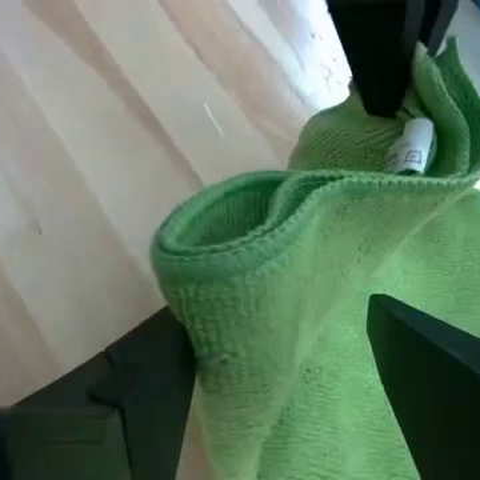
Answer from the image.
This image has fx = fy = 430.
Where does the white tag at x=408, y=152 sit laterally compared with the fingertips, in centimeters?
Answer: It comes to 3.4 cm right.
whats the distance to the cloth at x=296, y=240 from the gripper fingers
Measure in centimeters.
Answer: 2.6 cm.
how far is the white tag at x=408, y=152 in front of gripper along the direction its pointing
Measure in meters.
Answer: 0.029 m ahead.
